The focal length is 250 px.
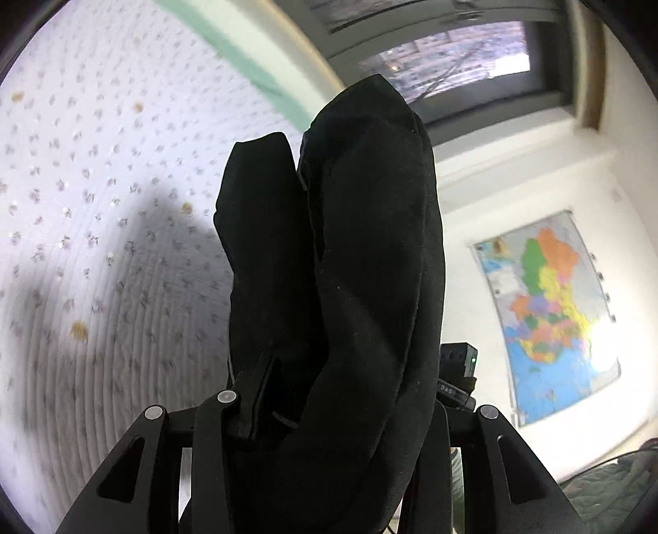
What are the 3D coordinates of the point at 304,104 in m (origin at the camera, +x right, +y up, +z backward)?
(-0.070, 0.559, -0.683)

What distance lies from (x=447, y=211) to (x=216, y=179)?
38.44 inches

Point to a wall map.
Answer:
(547, 316)

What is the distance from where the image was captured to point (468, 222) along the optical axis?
42.10 inches

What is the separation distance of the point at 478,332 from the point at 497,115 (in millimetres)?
1057

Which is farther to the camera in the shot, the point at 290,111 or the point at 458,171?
the point at 458,171

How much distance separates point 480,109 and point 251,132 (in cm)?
108.6

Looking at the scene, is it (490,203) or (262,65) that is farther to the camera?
(490,203)

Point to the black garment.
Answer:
(337, 255)

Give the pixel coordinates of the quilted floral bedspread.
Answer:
(103, 247)

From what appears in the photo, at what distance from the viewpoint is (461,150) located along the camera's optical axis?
0.95 m

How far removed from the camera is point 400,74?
29.20 inches

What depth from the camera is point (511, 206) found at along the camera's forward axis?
96.9 centimetres

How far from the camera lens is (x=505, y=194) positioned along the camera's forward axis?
0.94 metres

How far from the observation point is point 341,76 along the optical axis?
2.332ft

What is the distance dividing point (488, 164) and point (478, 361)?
92.2 cm

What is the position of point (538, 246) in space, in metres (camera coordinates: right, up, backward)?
(0.979, 0.140, -0.858)

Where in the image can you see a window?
(452, 58)

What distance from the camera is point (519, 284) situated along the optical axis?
2.894 ft

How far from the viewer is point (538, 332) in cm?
76.9
